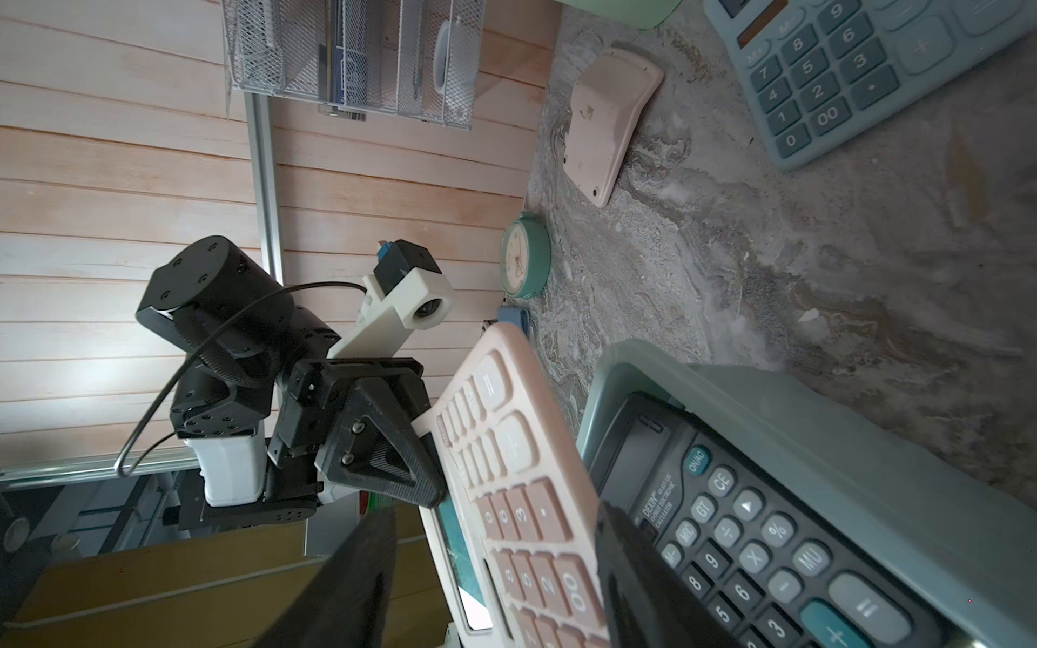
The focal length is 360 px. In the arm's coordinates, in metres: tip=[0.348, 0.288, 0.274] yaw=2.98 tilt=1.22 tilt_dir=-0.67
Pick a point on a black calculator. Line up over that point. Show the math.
Black calculator: at (786, 584)
Where the gripper would land: (579, 508)
Gap right in the picture ≈ -0.021 m, after correcting for the viewing angle (in raw pixels, the point is right of the landing spot)
Gap up in the picture ≈ -0.065 m
Picture right, in the arm's axes = (cos(yaw), sin(yaw)) = (cos(2.98), sin(2.98)) = (-0.987, 0.161)
Picture up, in the arm's axes = (-sin(yaw), cos(yaw)) = (-0.161, -0.987)
Move = gap right × picture right + gap up × picture up = -0.021 × (-0.987, 0.161) + (-0.065) × (-0.161, -0.987) = (0.031, 0.061) m
New position = tip + move = (0.348, 0.288) + (0.031, 0.061) = (0.379, 0.349) m
Length of the move = √(0.031² + 0.061²) = 0.068 m
Already lined up (within 0.02 m)? 0.068 ≥ 0.02, so no
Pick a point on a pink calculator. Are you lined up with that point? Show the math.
Pink calculator: at (509, 532)
Where the gripper would land: (579, 508)
Gap right in the picture ≈ -0.040 m
Gap up in the picture ≈ -0.026 m
Picture right, in the arm's axes = (cos(yaw), sin(yaw)) = (cos(2.98), sin(2.98)) = (-0.987, 0.161)
Picture up, in the arm's axes = (-sin(yaw), cos(yaw)) = (-0.161, -0.987)
Move = gap right × picture right + gap up × picture up = -0.040 × (-0.987, 0.161) + (-0.026) × (-0.161, -0.987) = (0.044, 0.019) m
New position = tip + move = (0.348, 0.288) + (0.044, 0.019) = (0.392, 0.307) m
Length of the move = √(0.044² + 0.019²) = 0.048 m
Lined up (within 0.02 m)? 0.048 ≥ 0.02, so no
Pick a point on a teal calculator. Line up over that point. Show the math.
Teal calculator: at (833, 61)
Where the gripper would land: (579, 508)
Gap right in the picture ≈ -0.040 m, after correcting for the viewing angle (in raw pixels, the point is right of the landing spot)
Gap up in the picture ≈ 0.205 m
Picture right, in the arm's axes = (cos(yaw), sin(yaw)) = (cos(2.98), sin(2.98)) = (-0.987, 0.161)
Picture up, in the arm's axes = (-sin(yaw), cos(yaw)) = (-0.161, -0.987)
Move = gap right × picture right + gap up × picture up = -0.040 × (-0.987, 0.161) + 0.205 × (-0.161, -0.987) = (0.006, -0.209) m
New position = tip + move = (0.348, 0.288) + (0.006, -0.209) = (0.354, 0.079) m
Length of the move = √(0.006² + (-0.209)²) = 0.209 m
Already lined up (within 0.02 m)? 0.209 ≥ 0.02, so no
